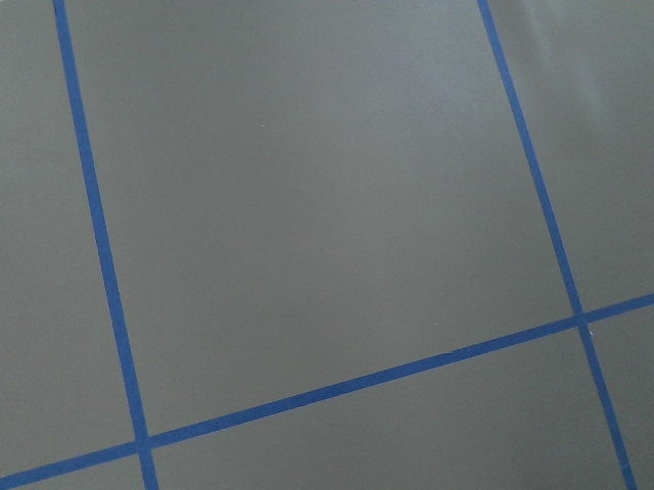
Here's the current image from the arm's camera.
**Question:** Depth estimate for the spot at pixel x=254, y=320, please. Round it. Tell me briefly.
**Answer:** Maybe 41 centimetres.

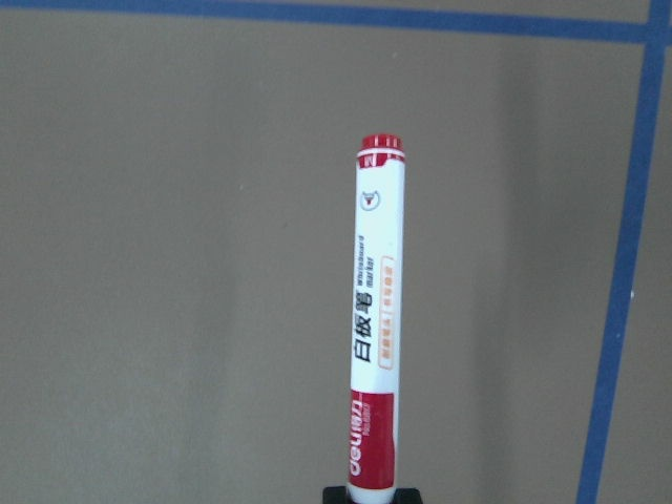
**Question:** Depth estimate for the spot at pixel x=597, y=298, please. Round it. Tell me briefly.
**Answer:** Maybe 25 centimetres.

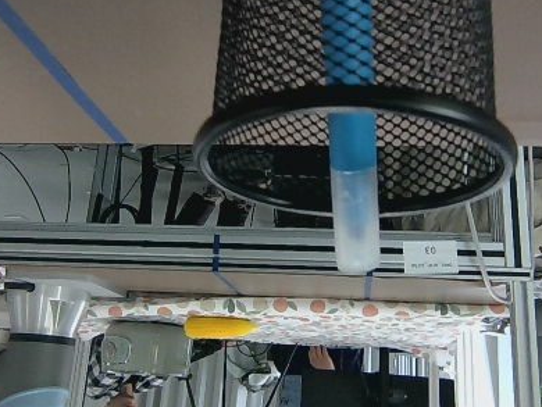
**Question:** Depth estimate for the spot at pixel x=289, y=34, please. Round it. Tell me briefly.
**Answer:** Maybe 13 centimetres.

